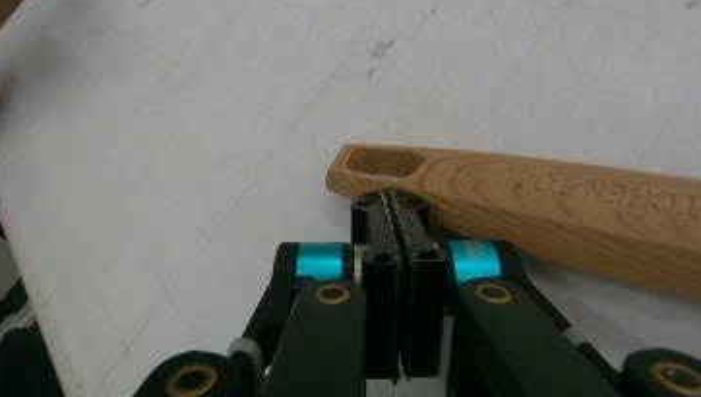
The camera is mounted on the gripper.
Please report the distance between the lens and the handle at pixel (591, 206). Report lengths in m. roughly 0.085 metres
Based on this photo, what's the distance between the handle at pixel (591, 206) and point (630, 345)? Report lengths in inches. roughly 1.1 inches
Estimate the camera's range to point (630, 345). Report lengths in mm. roughly 81 millimetres
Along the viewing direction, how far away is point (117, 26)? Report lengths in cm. roughly 26.2 centimetres
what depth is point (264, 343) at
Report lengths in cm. roughly 7.0 centimetres
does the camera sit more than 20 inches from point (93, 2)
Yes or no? no
